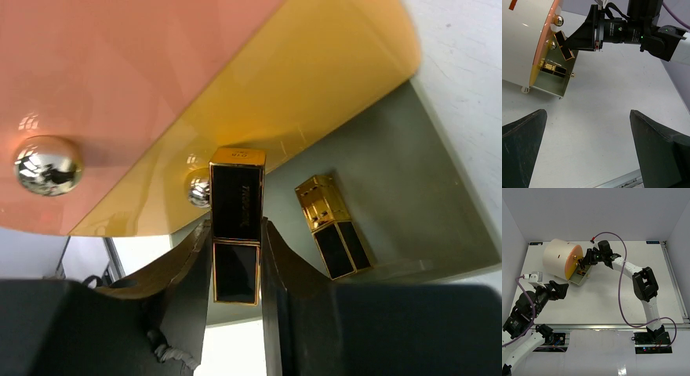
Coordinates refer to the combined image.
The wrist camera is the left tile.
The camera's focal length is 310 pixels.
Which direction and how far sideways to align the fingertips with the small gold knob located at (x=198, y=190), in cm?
Left by 2.1 cm
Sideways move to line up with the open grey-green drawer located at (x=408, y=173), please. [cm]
Right by 12.0 cm
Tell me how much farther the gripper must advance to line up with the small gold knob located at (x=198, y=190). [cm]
1.9 cm
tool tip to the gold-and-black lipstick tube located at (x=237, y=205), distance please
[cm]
2.0 cm
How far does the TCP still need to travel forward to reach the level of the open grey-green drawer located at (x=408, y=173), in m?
0.070 m
